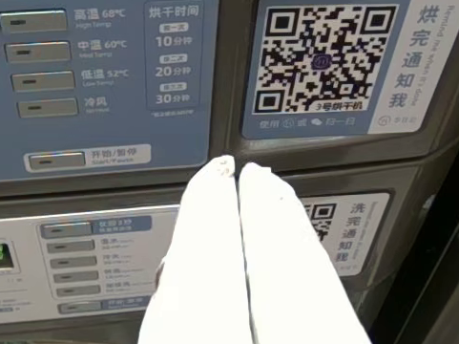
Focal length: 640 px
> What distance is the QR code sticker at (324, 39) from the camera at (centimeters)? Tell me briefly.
The depth of the QR code sticker at (324, 39) is 29cm.
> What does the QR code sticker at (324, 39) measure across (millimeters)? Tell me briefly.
The breadth of the QR code sticker at (324, 39) is about 62mm.
